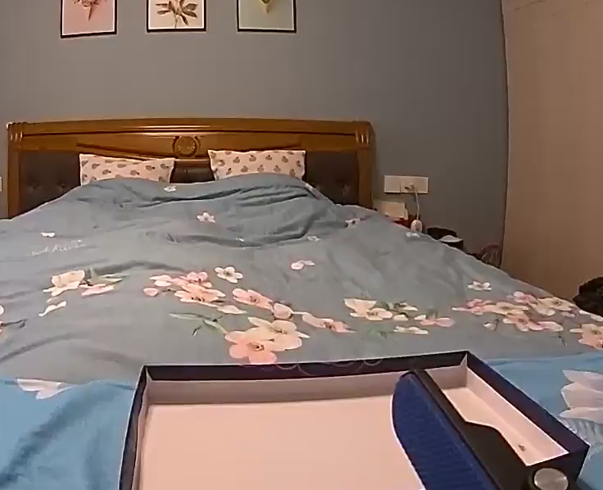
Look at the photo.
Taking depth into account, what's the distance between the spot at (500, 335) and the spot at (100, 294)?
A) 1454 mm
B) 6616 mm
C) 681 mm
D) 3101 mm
C
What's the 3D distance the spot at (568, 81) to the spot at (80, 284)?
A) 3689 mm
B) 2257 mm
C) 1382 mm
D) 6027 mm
B
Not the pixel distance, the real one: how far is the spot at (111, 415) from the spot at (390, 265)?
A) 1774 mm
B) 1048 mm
B
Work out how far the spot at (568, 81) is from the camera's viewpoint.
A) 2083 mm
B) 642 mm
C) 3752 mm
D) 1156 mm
A
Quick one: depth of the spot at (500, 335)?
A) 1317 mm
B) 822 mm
B
